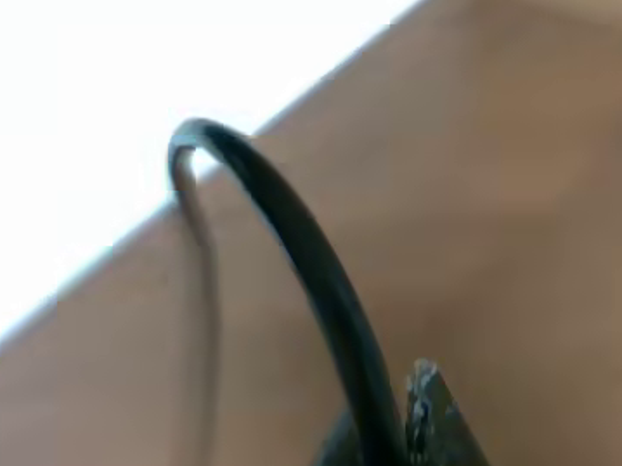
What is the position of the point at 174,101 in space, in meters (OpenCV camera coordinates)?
(-0.143, -0.140, 0.619)

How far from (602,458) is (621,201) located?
0.22 metres

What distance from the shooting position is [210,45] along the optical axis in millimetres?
612

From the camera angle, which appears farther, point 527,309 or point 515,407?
point 527,309

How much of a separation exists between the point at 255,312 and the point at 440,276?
0.564 feet

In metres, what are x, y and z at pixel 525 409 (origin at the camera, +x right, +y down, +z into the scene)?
(0.152, 0.125, 0.382)

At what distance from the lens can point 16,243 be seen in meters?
0.59

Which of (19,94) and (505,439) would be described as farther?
(19,94)

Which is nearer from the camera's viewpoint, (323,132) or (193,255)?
(193,255)

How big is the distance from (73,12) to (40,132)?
0.373 feet

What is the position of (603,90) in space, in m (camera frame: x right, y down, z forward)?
(0.296, -0.144, 0.532)

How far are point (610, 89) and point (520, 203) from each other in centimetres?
16.9

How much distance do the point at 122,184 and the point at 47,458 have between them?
0.27m

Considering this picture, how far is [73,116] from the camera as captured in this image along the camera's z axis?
1.856 feet

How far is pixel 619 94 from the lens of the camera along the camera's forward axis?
523 millimetres

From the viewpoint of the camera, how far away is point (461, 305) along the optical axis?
1.476 ft

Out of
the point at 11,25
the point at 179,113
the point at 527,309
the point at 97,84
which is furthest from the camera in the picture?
the point at 179,113

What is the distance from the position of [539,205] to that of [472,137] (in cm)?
11.4

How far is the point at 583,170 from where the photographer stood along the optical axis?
1.594 feet

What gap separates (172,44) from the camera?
58.8 cm

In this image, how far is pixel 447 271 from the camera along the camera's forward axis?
1.560 ft

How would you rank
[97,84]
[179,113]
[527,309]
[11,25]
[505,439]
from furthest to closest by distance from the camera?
[179,113] → [97,84] → [11,25] → [527,309] → [505,439]

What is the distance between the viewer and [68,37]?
0.53 metres
